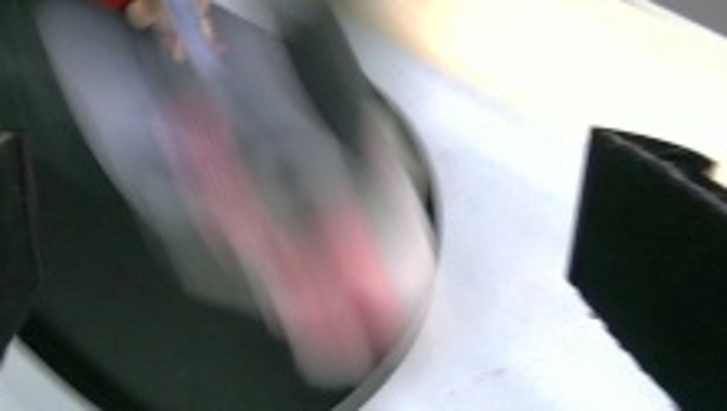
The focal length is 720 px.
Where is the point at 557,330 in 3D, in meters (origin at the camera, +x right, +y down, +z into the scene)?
(0.063, 0.041, 0.262)

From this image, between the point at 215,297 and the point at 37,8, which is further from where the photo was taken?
the point at 37,8

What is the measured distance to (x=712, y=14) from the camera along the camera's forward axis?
3.465 ft

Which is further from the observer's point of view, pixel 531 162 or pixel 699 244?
pixel 531 162

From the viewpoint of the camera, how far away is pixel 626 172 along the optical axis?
0.101 m

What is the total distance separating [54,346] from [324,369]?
102 millimetres

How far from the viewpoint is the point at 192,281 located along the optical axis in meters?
0.272

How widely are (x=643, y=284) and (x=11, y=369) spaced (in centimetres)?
24.0

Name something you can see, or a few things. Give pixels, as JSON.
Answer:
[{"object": "blurred trinket", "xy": [274, 212]}]

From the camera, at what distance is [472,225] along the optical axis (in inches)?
10.96

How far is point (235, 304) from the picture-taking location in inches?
10.52

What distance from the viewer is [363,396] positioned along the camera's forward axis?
0.246m

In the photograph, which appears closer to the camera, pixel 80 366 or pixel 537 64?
pixel 80 366

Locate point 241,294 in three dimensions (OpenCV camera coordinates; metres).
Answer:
(-0.046, 0.033, 0.269)

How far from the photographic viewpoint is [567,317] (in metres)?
0.263

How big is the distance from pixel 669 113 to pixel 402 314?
0.495ft

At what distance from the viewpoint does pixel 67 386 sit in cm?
24.5

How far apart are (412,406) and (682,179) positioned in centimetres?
17.6
